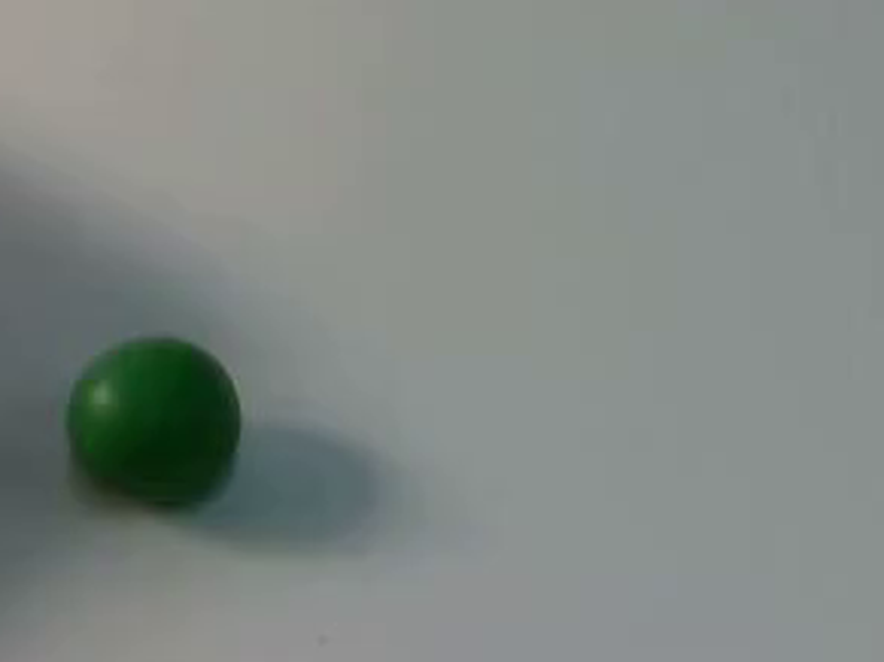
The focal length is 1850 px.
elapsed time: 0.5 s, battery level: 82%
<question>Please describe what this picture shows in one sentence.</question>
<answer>A shiny round green object sits on a plain pale grey surface, with soft shadows around it.</answer>
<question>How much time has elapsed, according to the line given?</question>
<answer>The elapsed time is 0.5 s.</answer>
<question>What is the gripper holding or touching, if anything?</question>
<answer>Nothing that can be seen</answer>
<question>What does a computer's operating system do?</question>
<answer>It manages the computer's hardware and lets other programs run on it.</answer>
<question>Estimate the smooth ball at <156, 417>'s real width, not how big it looks in the image. (Unit: centimeters)</question>
<answer>4.5cm or so.</answer>
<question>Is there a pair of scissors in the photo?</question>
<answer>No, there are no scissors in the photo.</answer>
<question>How far is the smooth ball at <156, 417> from me, looking through this camera? (Unit: centimeters)</question>
<answer>I'd estimate 47.7cm.</answer>
